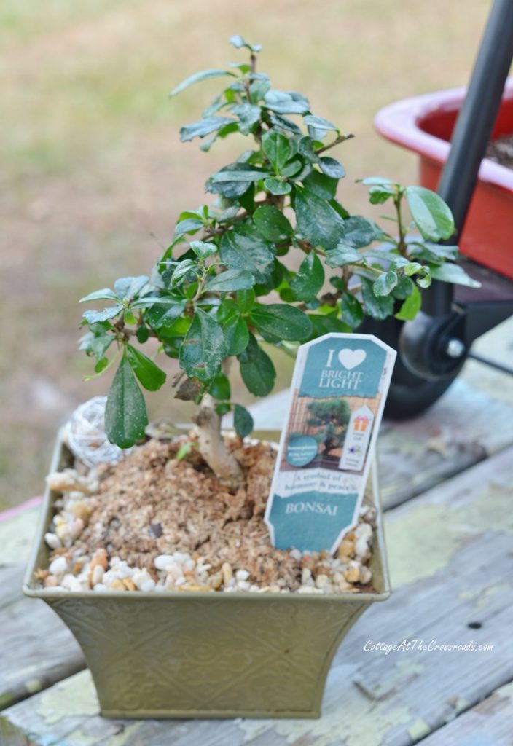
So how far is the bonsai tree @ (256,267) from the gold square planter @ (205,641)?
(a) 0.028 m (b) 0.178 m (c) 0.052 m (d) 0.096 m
b
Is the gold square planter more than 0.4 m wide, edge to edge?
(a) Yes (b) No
b
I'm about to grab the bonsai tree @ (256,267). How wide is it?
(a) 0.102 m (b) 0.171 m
b
